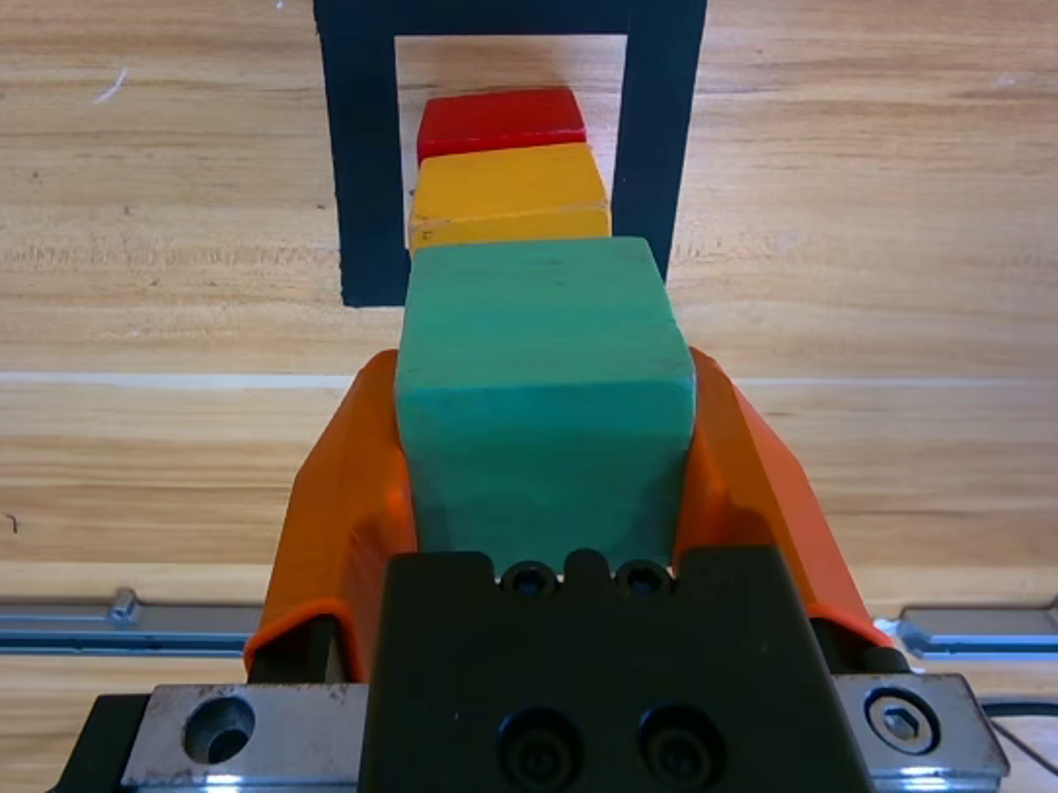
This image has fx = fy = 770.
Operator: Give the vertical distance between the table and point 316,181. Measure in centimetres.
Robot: 0.0 cm
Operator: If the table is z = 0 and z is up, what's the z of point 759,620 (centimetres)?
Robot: 16.8 cm
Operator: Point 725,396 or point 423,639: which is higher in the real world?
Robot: point 423,639
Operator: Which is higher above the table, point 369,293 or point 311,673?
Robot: point 311,673
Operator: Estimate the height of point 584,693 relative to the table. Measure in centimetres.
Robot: 17.6 cm
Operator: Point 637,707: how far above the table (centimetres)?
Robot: 17.7 cm
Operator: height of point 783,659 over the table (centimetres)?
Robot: 17.3 cm
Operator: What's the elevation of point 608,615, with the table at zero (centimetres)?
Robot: 16.7 cm
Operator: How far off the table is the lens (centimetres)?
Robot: 21.6 cm
